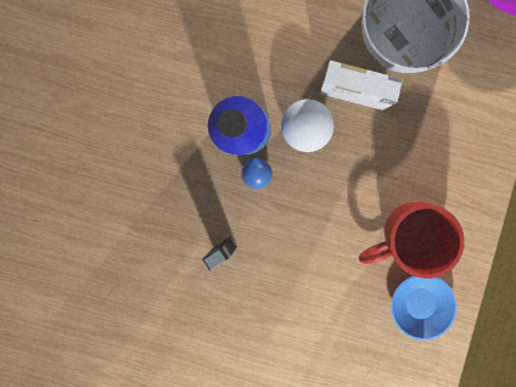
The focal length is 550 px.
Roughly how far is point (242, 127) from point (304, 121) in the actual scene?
about 10 centimetres

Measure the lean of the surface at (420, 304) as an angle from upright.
about 90°

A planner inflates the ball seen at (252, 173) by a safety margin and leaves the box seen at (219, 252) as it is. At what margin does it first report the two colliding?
about 7 centimetres

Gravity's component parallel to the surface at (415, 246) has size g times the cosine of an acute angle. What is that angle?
about 90°

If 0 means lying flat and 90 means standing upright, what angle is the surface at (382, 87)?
about 0°

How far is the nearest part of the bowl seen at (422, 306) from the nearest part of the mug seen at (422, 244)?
about 1 centimetre

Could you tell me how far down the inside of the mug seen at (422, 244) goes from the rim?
about 8 centimetres

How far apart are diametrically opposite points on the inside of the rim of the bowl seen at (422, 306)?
about 8 centimetres

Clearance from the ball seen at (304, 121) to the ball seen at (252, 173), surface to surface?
about 4 centimetres

